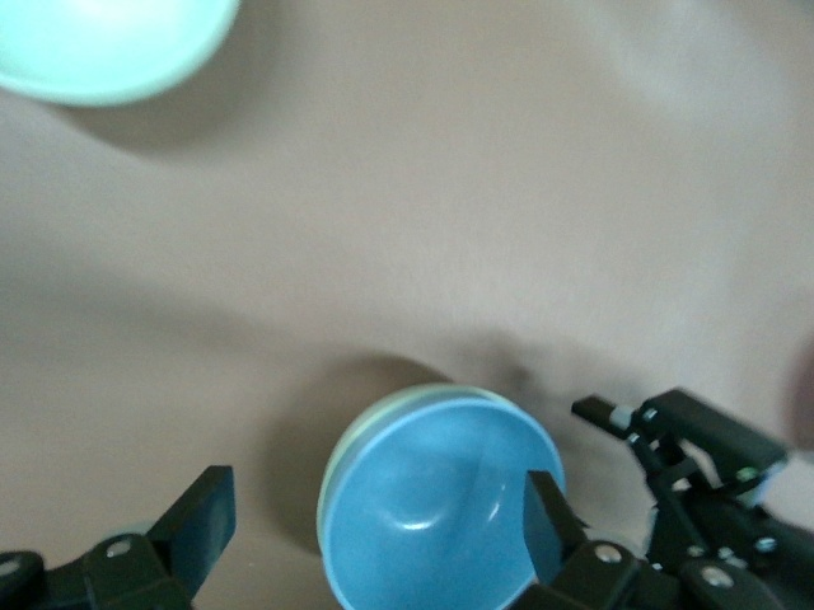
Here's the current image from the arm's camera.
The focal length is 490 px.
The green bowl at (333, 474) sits 8.0 cm from the gripper's fingertips.
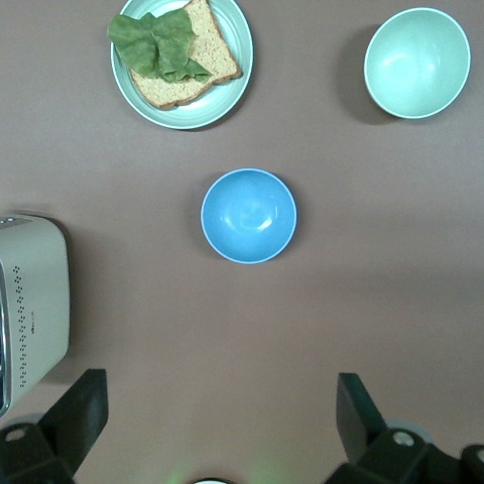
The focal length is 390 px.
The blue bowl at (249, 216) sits 44.7 cm from the gripper's fingertips.
